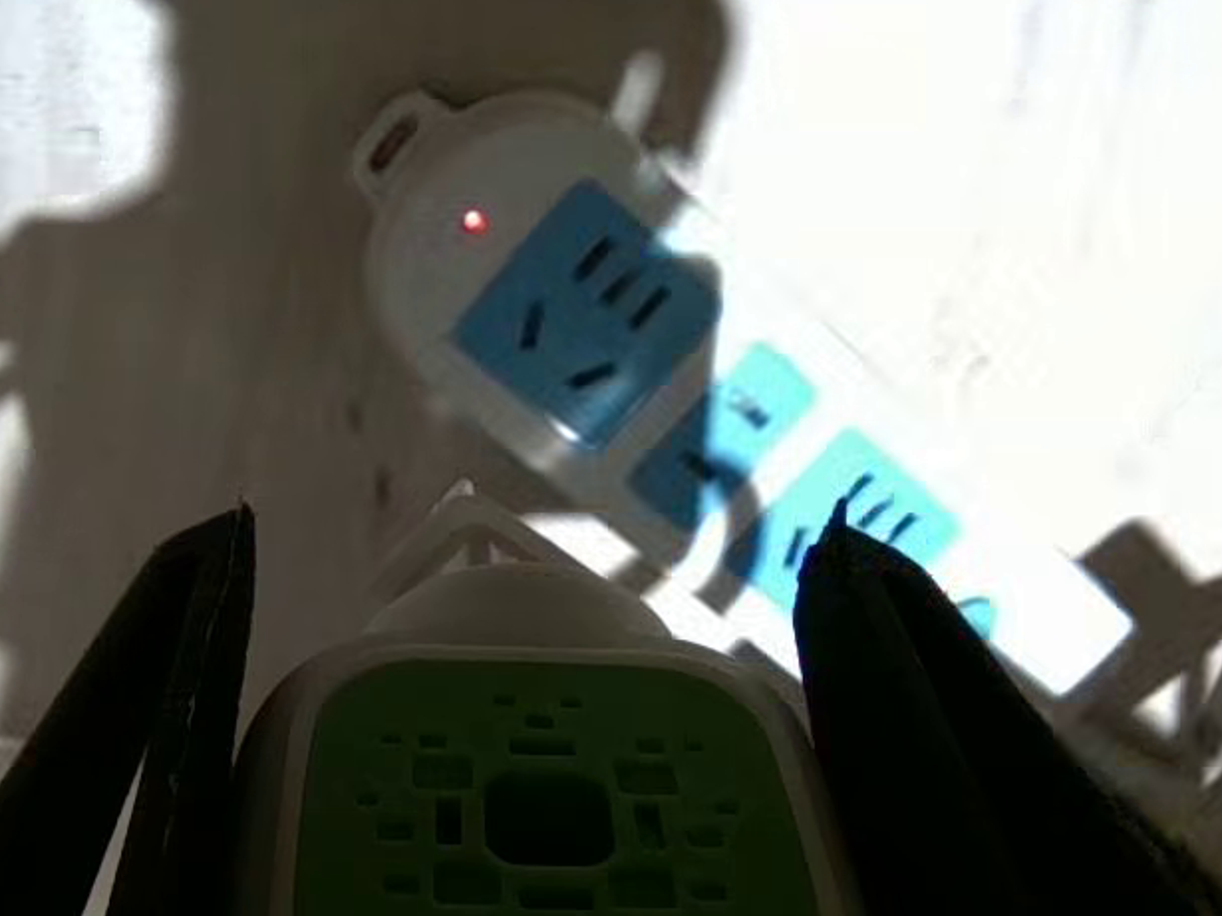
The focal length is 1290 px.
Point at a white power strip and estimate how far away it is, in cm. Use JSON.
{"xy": [571, 306], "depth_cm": 21.8}
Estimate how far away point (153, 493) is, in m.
0.266
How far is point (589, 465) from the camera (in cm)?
22.8
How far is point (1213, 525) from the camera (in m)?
0.293
